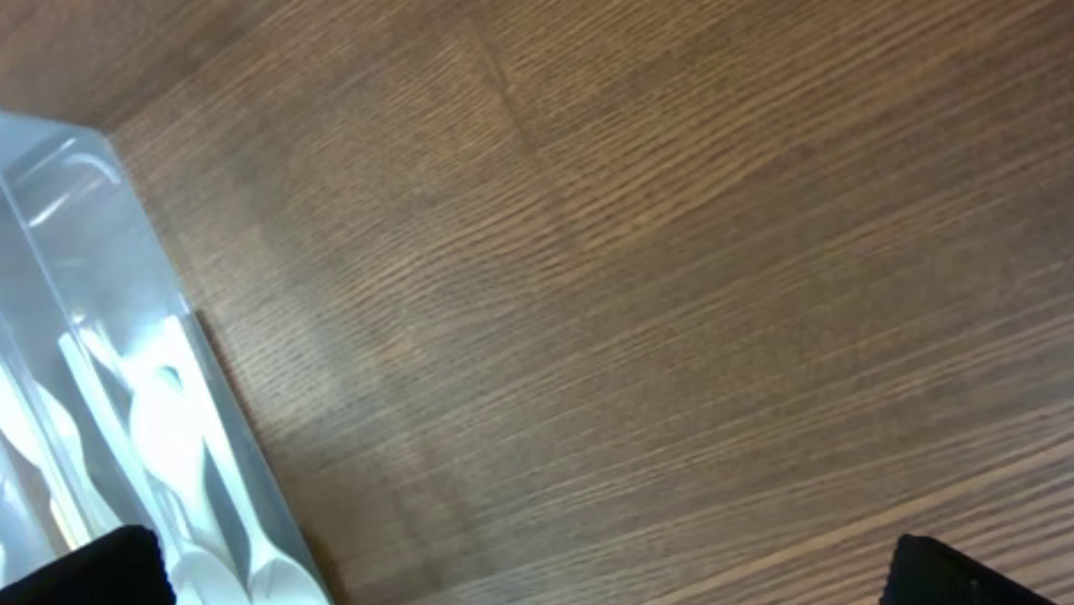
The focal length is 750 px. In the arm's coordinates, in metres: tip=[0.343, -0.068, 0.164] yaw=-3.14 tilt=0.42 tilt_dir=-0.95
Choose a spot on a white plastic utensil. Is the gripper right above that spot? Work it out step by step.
White plastic utensil: pixel (289, 599)
Where the gripper would land: (652, 352)
Error right in the image ~ -0.148 m
Error up in the image ~ -0.114 m
Image right, in the arm's axes = (cos(yaw), sin(yaw)) = (cos(-3.14), sin(-3.14)) = (-1.000, -0.002)
Image up, in the arm's axes = (-sin(yaw), cos(yaw)) = (0.002, -1.000)
Move = error right * image right + error up * image up = -0.148 * (-1.000, -0.002) + (-0.114) * (0.002, -1.000) = (0.148, 0.114) m
Target = tip + move = (0.343, -0.068) + (0.148, 0.114) = (0.491, 0.046) m
Distance to move = sqrt(0.148**2 + 0.114**2) = 0.187 m
Lined up (within 0.02 m)? 0.187 >= 0.02, so no
